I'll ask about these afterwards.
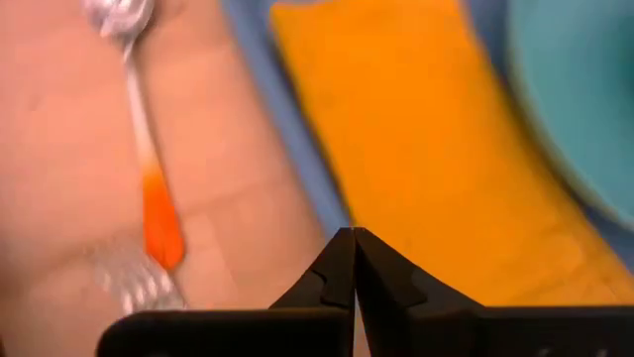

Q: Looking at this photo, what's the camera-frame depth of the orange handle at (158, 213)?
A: ~181 mm
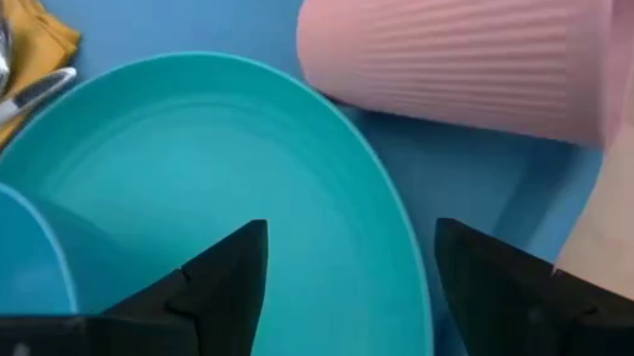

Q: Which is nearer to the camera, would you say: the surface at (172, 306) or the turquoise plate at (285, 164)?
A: the surface at (172, 306)
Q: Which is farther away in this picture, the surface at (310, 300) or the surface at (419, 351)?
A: the surface at (310, 300)
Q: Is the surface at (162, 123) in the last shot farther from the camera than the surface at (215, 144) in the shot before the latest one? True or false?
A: true
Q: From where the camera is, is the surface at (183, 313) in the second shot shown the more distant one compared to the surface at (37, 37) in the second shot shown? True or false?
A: false
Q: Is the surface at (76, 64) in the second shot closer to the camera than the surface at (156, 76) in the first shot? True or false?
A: false
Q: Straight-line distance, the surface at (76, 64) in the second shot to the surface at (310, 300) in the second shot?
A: ~225 mm
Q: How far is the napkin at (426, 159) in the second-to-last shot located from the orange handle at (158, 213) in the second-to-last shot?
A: ~157 mm
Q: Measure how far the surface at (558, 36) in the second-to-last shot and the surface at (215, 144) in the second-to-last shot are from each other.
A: ~227 mm
